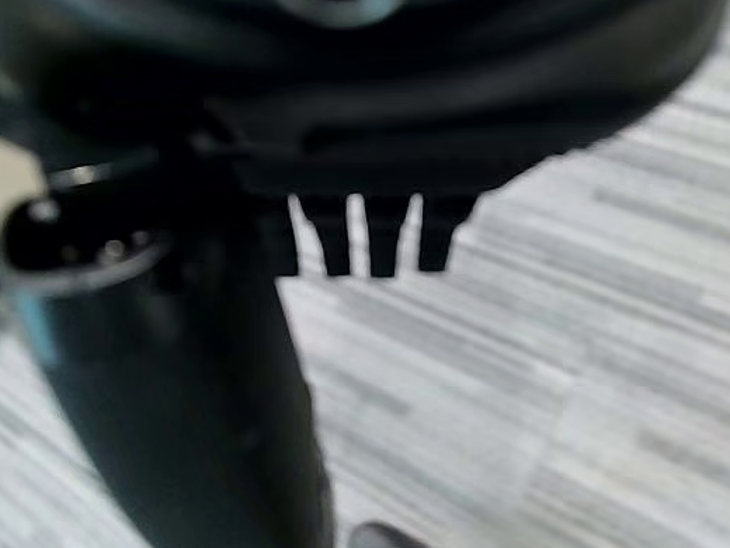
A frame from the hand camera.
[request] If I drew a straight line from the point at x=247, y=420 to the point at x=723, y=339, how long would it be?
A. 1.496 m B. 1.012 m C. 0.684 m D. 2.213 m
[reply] C
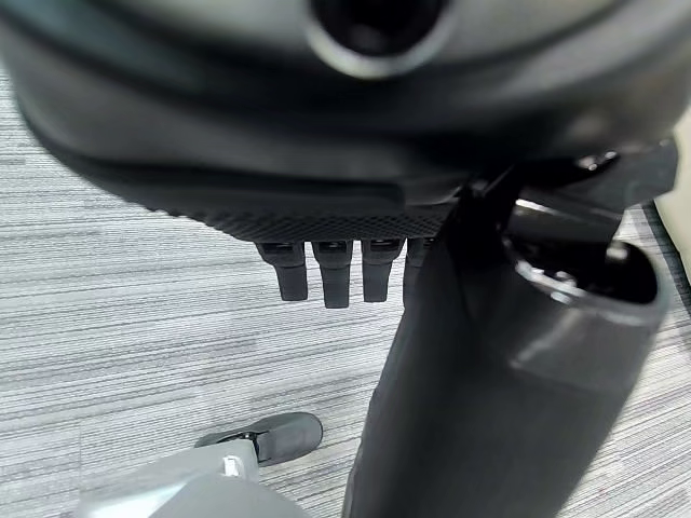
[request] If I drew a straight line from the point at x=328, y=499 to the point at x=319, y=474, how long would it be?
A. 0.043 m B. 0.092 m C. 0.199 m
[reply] A
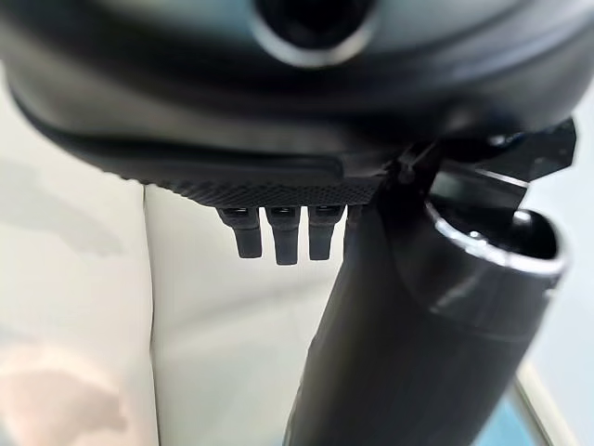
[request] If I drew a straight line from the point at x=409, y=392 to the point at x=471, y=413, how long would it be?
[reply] 0.014 m
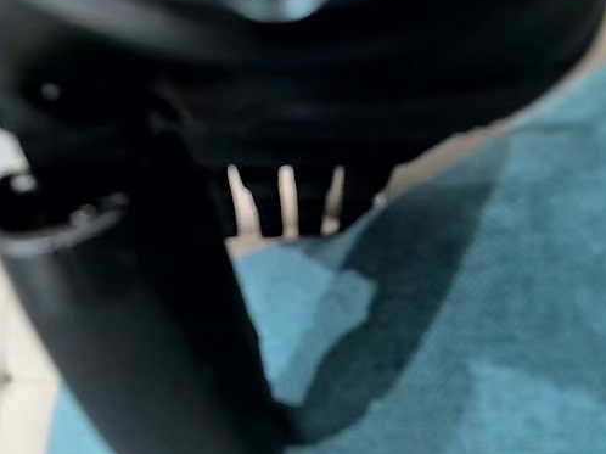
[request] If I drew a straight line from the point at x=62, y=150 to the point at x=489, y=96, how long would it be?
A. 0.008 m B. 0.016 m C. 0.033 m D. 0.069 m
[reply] D
